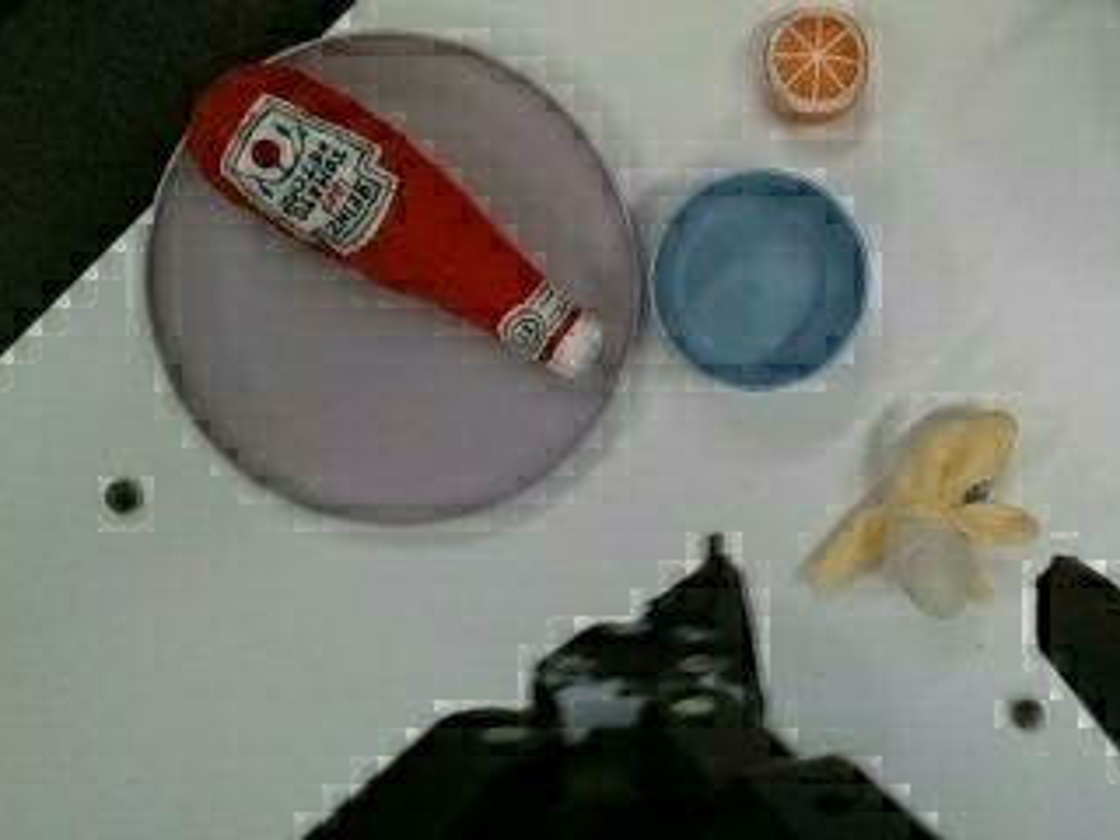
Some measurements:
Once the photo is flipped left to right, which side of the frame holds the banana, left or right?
Left
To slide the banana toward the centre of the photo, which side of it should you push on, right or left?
Right
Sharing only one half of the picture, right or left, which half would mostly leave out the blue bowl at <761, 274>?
Left
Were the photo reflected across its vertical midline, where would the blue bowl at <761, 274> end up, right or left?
Left
